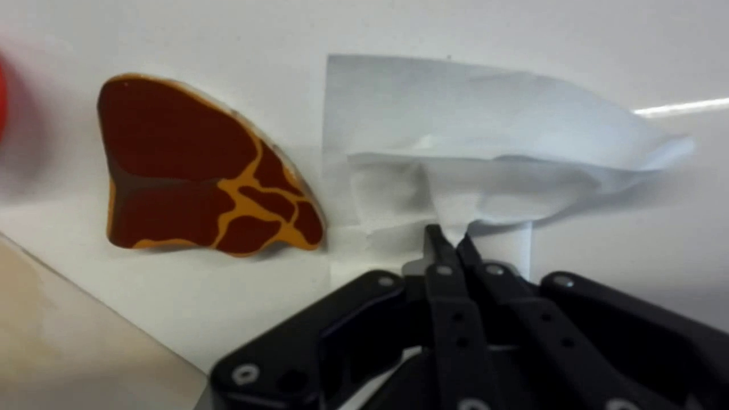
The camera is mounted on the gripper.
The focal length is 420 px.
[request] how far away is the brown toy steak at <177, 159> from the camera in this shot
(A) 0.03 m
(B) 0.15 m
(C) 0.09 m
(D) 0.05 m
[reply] (B) 0.15 m
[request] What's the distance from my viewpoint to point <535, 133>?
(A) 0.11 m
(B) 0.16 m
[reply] (B) 0.16 m
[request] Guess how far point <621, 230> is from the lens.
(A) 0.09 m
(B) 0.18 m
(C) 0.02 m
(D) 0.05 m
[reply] (B) 0.18 m
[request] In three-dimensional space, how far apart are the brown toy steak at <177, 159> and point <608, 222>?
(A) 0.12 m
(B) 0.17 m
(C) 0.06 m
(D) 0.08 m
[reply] (B) 0.17 m
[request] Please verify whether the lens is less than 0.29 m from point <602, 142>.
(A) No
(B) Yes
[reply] (B) Yes
